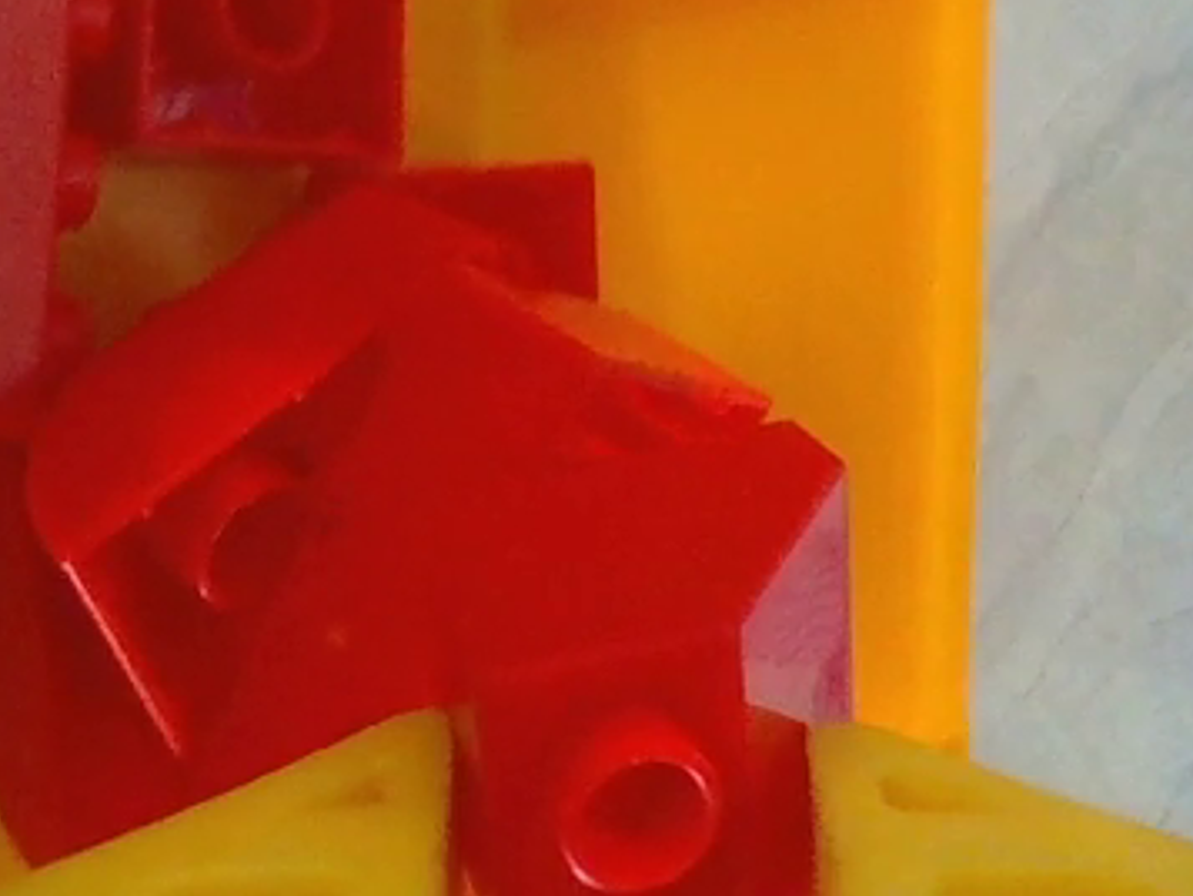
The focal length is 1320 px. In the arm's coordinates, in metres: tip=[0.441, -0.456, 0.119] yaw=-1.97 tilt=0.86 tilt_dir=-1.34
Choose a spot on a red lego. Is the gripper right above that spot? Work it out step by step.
Red lego: pixel (656, 847)
Going straight down, the gripper lands at: (640, 795)
Gap right in the picture ≈ -0.008 m
Gap up in the picture ≈ 0.002 m
Picture right, in the arm's axes = (cos(yaw), sin(yaw)) = (cos(-1.97), sin(-1.97)) = (-0.389, -0.921)
Picture up, in the arm's axes = (-sin(yaw), cos(yaw)) = (0.921, -0.389)
Move = gap right × picture right + gap up × picture up = -0.008 × (-0.389, -0.921) + 0.002 × (0.921, -0.389) = (0.005, 0.007) m
Target = tip + move = (0.441, -0.456) + (0.005, 0.007) = (0.446, -0.449) m
Distance to move = √(0.005² + 0.007²) = 0.009 m
Lined up (within 0.02 m)? 0.009 < 0.02, so yes
